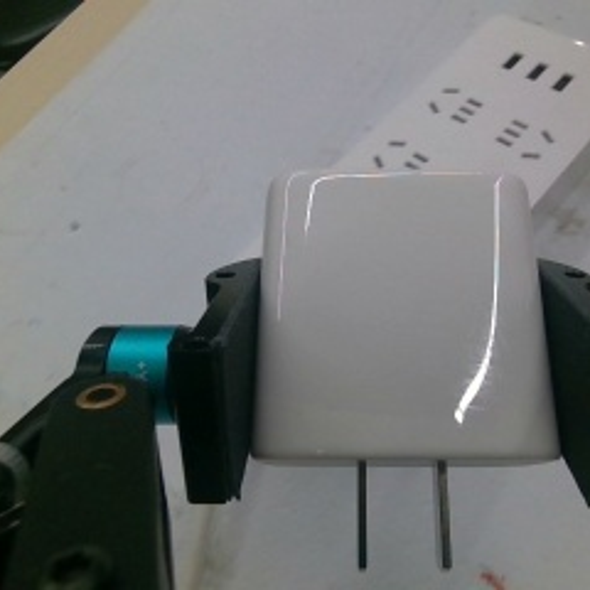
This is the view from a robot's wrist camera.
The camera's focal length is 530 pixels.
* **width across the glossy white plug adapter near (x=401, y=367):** 5 cm
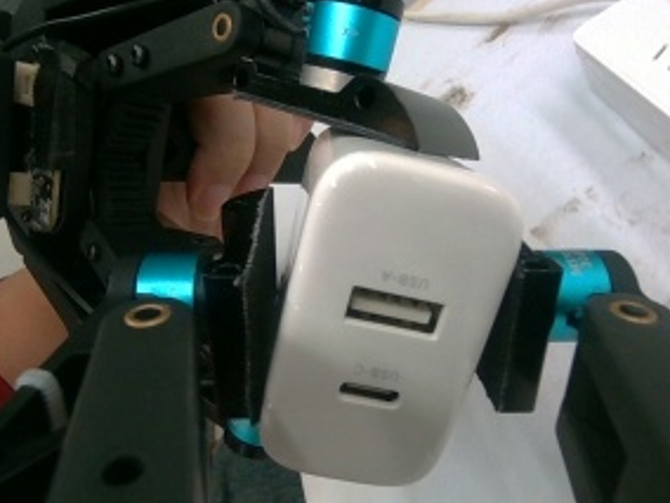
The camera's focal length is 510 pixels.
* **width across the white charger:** 3 cm
